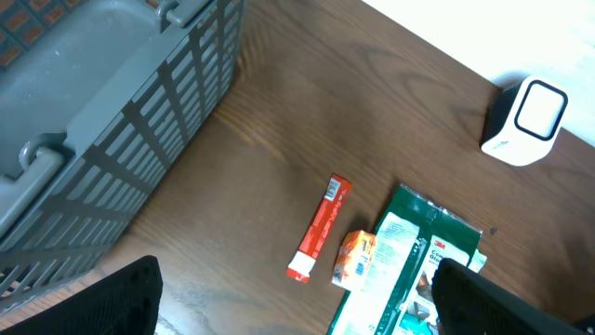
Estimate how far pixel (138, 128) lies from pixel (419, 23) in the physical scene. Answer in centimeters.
The Euclidean distance from pixel (419, 23) to pixel (138, 128) measures 51.6cm.
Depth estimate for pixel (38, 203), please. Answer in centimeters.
The depth of pixel (38, 203) is 17.3cm.
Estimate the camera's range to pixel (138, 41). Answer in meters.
Seen from the camera, pixel (138, 41) lies at a depth of 0.443m.
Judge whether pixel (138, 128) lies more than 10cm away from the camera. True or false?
True.
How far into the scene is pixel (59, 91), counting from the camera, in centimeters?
Along the camera's viewing axis, pixel (59, 91) is 40.3cm out.
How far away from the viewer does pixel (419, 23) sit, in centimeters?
The z-distance from the camera to pixel (419, 23) is 54.3cm.
